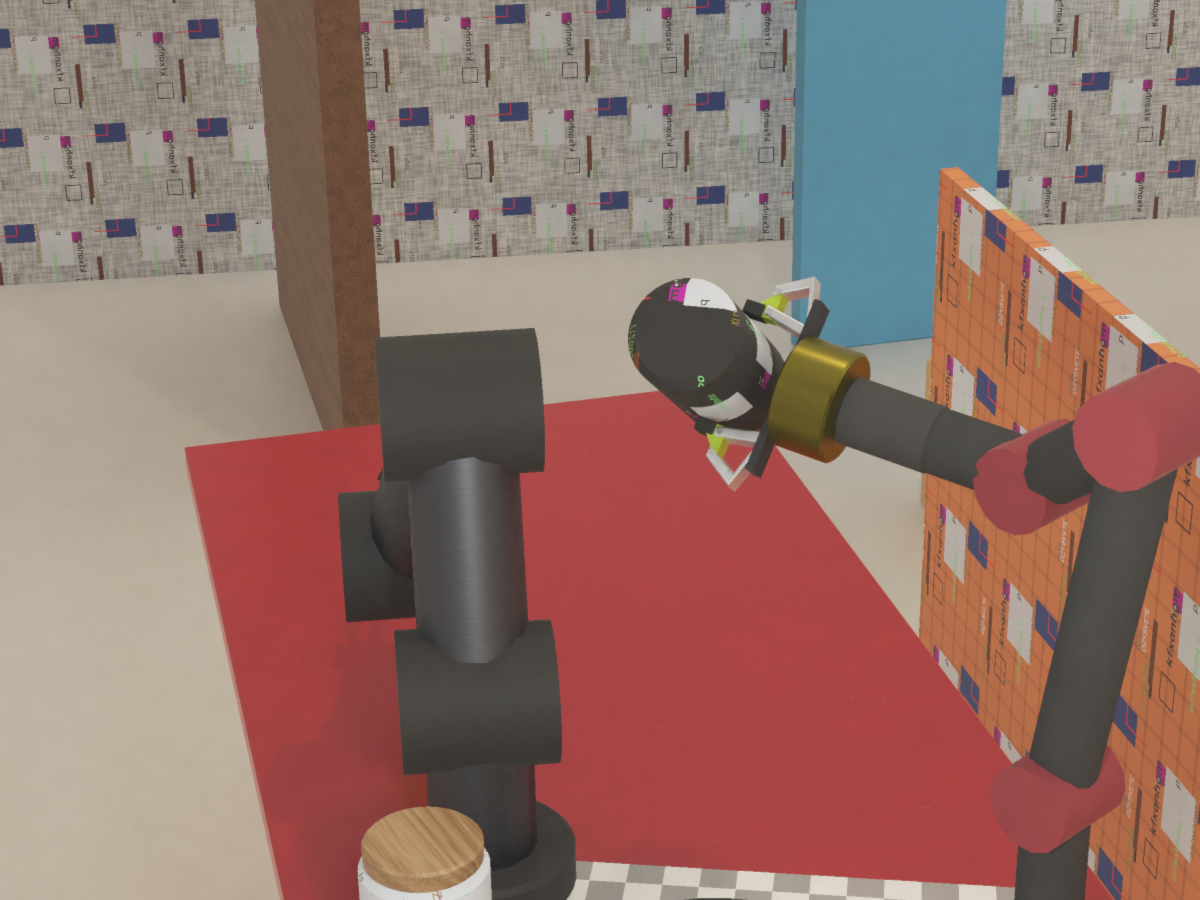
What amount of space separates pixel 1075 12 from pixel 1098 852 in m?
2.54

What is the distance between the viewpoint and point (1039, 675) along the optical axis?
7.769ft

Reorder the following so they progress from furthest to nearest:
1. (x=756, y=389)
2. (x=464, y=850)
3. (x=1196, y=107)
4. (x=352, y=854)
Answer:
(x=1196, y=107), (x=352, y=854), (x=756, y=389), (x=464, y=850)

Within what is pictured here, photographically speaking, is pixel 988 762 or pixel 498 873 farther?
pixel 988 762

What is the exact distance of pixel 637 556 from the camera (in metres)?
2.15

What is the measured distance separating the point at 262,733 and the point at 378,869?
1.341ft

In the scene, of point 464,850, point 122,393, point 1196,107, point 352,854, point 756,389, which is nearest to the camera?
point 464,850

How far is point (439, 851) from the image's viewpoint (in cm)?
152.2

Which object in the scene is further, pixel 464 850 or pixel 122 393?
pixel 122 393

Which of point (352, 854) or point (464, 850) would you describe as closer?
point (464, 850)

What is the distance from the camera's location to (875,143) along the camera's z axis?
13.068 feet

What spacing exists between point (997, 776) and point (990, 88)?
2.63 metres

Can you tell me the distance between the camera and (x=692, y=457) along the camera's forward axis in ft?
7.66

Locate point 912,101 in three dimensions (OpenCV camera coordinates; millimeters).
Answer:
(515, -575, 3968)

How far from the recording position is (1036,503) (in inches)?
59.61

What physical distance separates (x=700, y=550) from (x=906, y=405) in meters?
0.61

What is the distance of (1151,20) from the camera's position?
14.788ft

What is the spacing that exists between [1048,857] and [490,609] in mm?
396

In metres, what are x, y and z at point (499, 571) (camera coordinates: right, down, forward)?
(-0.067, 0.081, 1.604)

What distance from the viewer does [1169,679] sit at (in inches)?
81.89

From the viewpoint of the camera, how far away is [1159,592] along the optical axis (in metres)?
2.08

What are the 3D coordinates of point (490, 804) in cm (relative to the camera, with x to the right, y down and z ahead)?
(-7.5, 24.2, 164.0)

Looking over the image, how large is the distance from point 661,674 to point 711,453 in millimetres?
400
